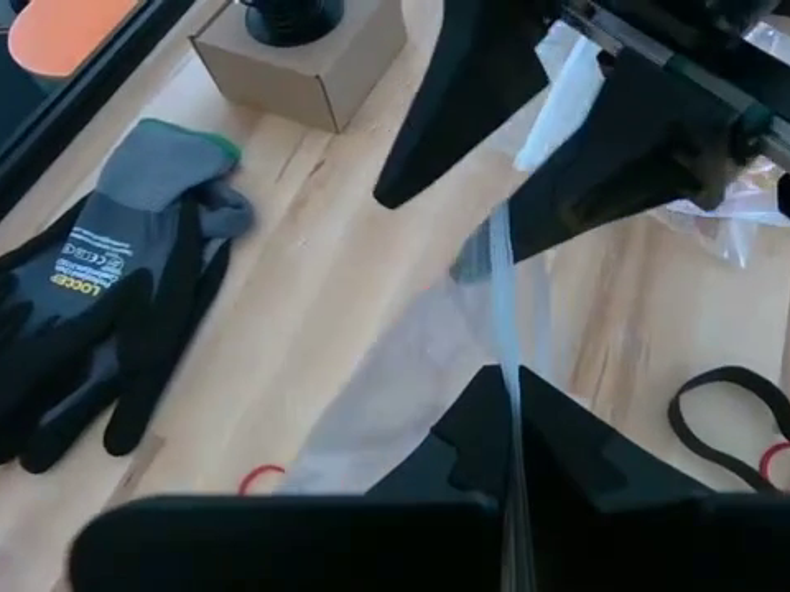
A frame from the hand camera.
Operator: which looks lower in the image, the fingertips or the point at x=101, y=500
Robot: The point at x=101, y=500.
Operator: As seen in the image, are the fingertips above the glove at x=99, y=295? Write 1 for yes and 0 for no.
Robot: 0.
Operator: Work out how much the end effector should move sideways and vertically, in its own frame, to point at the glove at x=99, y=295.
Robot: Left 22.4 cm and down 4.9 cm.
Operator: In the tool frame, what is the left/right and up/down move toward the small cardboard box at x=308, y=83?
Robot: Left 10.9 cm and up 7.1 cm.
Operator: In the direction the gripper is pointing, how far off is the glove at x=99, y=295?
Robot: 19.8 cm.
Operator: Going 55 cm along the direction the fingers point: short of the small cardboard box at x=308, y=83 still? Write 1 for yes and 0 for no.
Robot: 0
